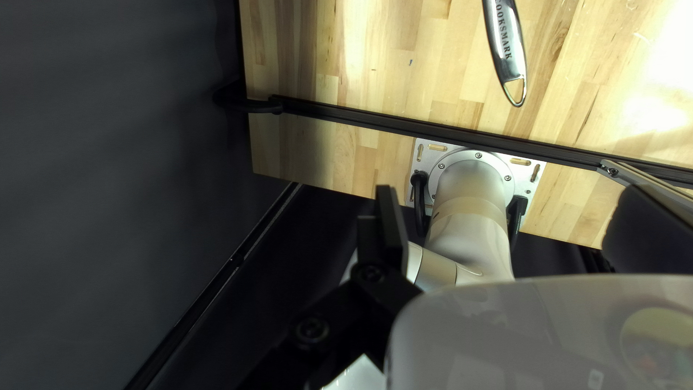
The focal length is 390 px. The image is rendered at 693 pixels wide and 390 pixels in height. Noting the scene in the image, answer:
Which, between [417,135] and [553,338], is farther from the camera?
[417,135]

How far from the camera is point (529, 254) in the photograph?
2.915ft

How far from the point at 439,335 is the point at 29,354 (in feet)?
1.848

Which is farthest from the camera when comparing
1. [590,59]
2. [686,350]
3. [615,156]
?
[615,156]

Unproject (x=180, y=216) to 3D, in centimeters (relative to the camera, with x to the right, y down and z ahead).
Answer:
(-28.5, 2.8, 66.1)

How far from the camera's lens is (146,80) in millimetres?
519

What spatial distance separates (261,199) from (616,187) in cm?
72.6

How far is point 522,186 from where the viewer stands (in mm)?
570

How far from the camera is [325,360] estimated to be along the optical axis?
0.092 metres

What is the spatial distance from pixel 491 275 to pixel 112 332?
53.9cm

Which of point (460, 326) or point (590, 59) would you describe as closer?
point (460, 326)

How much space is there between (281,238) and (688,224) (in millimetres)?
915

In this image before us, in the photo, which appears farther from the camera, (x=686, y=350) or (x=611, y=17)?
(x=611, y=17)

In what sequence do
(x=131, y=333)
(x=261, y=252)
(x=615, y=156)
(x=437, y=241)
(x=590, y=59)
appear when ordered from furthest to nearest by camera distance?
(x=261, y=252) > (x=131, y=333) > (x=615, y=156) > (x=590, y=59) > (x=437, y=241)

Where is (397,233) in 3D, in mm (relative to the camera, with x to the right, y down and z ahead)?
(15, 10, 113)

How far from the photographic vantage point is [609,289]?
2.99 inches

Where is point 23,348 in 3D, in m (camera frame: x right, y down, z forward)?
(-0.369, 0.170, 0.439)

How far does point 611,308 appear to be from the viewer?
0.072 meters

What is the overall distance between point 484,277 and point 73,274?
486 millimetres

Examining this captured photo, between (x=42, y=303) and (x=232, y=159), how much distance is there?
0.407 meters

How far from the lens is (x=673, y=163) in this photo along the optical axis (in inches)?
19.67

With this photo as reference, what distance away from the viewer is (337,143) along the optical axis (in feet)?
2.060

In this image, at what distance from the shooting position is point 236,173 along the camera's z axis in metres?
0.806
